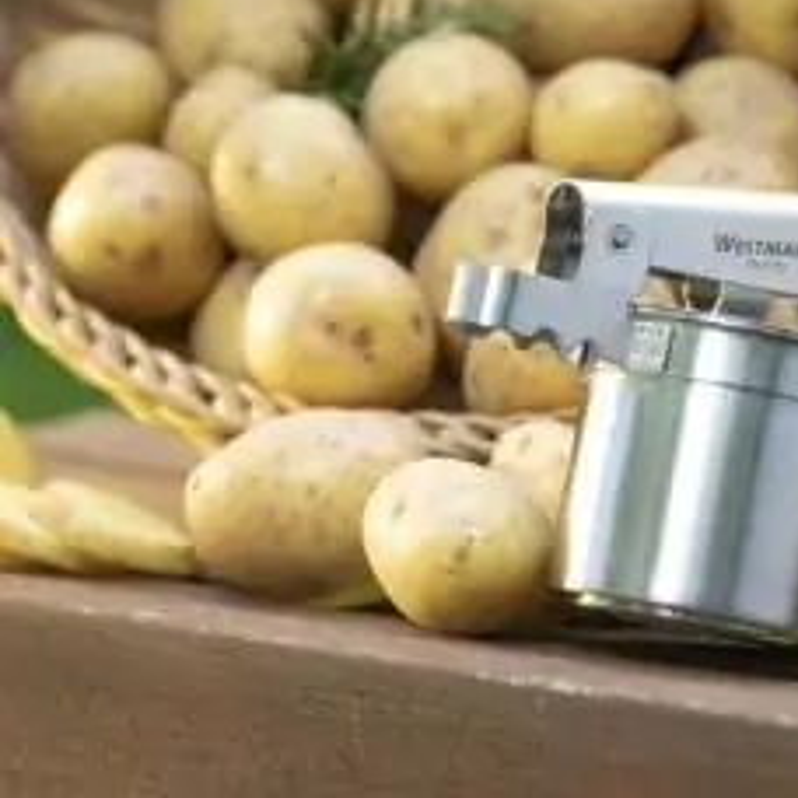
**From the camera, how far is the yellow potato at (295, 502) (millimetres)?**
1556 millimetres.

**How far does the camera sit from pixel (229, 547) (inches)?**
61.4 inches.

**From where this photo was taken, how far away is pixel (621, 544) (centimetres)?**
150.3 centimetres.

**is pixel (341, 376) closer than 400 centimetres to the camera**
Yes.

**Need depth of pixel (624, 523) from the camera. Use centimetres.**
150.3 centimetres.

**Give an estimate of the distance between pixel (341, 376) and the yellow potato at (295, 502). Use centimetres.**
8.5 centimetres.

